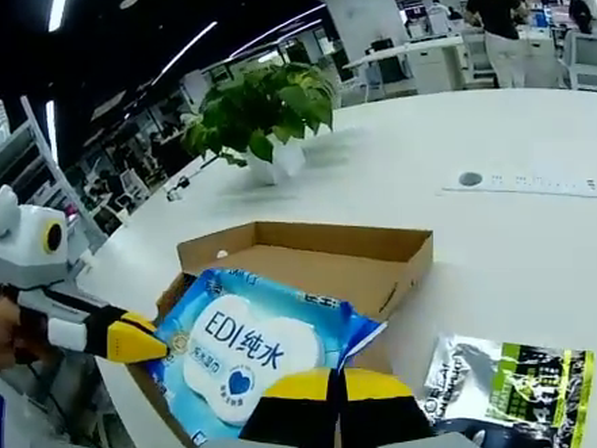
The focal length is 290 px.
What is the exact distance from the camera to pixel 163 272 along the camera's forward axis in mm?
637

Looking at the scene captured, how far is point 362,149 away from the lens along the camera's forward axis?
66.3 cm

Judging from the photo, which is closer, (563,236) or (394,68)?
(563,236)

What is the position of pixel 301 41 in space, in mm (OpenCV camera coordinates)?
(-72, -3845, 5134)

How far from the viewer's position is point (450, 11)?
3.578 m

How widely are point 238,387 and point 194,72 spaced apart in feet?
22.363

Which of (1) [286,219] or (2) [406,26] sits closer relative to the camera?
(1) [286,219]

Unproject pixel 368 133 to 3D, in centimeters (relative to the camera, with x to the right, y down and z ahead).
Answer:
(18.7, -25.1, 74.0)

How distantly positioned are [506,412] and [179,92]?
6.902m

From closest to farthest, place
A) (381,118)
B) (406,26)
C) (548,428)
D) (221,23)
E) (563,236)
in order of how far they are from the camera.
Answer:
(548,428) → (563,236) → (381,118) → (406,26) → (221,23)

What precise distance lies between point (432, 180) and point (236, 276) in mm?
379

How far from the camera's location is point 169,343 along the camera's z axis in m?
0.188

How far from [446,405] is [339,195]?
1.357ft

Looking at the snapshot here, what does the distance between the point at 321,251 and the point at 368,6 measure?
5604 mm

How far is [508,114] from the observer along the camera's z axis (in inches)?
20.35

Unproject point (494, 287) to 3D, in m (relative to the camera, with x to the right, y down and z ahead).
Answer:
(0.203, 0.065, 0.242)

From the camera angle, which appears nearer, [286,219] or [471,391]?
[471,391]

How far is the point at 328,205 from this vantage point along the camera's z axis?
52.5 centimetres

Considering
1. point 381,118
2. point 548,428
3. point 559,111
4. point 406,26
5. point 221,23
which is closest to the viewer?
point 548,428

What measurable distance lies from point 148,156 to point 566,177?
661.5 centimetres

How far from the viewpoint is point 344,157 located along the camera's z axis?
0.670m

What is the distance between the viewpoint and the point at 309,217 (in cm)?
52.1

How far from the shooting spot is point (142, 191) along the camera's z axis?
487.3 centimetres
